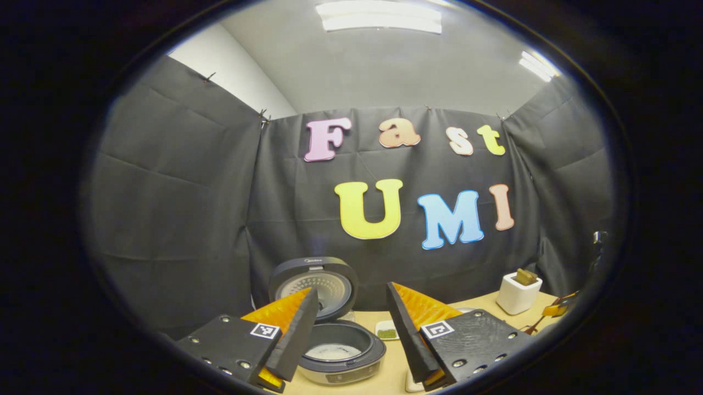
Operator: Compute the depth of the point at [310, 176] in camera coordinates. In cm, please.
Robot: 97.0 cm from the camera.
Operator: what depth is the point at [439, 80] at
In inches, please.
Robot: Roughly 68.8 in from the viewpoint.
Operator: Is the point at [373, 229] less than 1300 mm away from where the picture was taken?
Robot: Yes.
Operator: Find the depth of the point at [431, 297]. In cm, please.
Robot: About 71.7 cm from the camera.
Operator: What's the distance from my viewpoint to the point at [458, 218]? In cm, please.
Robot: It's roughly 80.1 cm from the lens.
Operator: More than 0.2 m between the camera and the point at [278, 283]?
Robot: Yes.
